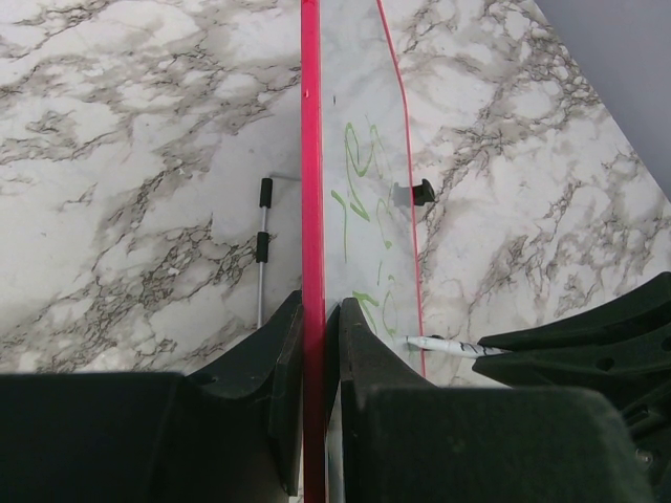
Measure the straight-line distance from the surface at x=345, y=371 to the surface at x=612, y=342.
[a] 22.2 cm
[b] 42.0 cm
[a]
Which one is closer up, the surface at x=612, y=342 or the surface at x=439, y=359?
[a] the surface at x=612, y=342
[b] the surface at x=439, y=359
[a]
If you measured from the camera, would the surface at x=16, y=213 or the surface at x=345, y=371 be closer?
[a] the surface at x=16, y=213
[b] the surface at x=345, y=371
[b]
